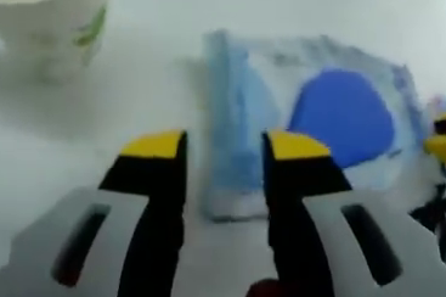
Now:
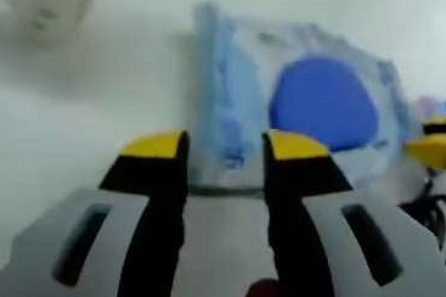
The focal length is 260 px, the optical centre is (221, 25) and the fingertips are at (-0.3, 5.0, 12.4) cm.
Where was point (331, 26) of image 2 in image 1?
[340, 34]
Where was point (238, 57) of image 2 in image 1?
[253, 83]
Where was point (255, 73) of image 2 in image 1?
[271, 97]
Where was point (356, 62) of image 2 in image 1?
[371, 72]
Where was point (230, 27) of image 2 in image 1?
[243, 53]
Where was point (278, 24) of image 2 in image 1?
[291, 42]
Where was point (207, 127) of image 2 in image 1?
[222, 159]
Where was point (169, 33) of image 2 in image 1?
[178, 58]
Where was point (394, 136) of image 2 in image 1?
[408, 144]
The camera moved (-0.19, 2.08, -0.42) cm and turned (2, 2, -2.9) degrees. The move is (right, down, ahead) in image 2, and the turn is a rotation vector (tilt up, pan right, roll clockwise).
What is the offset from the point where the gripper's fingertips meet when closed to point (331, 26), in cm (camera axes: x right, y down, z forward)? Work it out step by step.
In image 1: (340, 34)
Lens distortion: too large to triangulate
Depth by eye ≈ 24.2 cm
Right of the camera ≈ 10.9 cm
Down from the camera ≈ 0.0 cm
Offset = (right, down, depth) - fingertips = (10.9, 0.0, 24.2) - (-0.3, 5.0, 12.4) = (11.2, -5.0, 11.8) cm
Between the fingers? no
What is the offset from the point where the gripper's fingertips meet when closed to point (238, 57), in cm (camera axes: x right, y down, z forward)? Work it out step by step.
In image 1: (253, 83)
Lens distortion: small
With the camera's turn undone = (253, 83) rotated by (-2, -2, 2.9) degrees = (241, 94)
Shift in y = 94 - 57 = 37 px
Pixels from centre = 94 - 25 = 69 px
Depth = (focal length × move down - pixels from centre × move ahead) / shift = (260 × 2.08 - 69 × (-0.42)) / 37 = (540.8 - (-28.98)) / 37 = 569.78 / 37 = 15.4 cm
Right of the camera = (x - centre x) × depth / focal length = (238 - 221) × 15.4 / 260 = 1.0 cm
Down from the camera = (y - centre y) × depth / focal length = (57 - 25) × 15.4 / 260 = 1.9 cm
Offset = (right, down, depth) - fingertips = (1.0, 1.9, 15.4) - (-0.3, 5.0, 12.4) = (1.3, -3.1, 3.0) cm
Between the fingers? no
